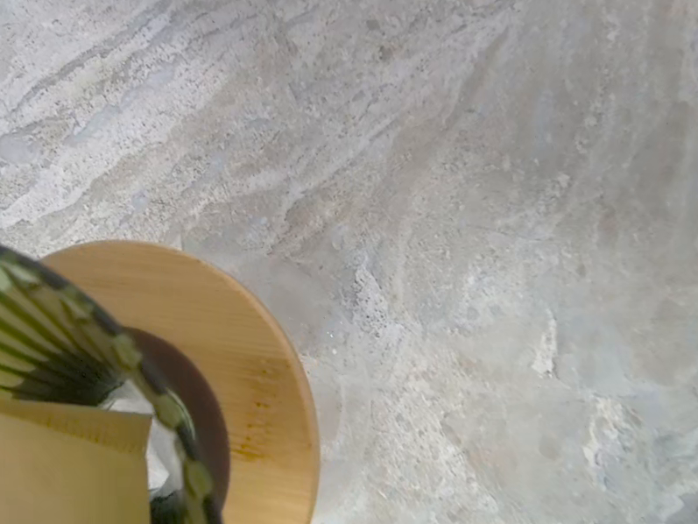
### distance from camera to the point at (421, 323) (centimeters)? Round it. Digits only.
26

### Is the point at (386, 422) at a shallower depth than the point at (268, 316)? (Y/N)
N.

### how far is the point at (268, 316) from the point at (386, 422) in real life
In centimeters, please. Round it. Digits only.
13

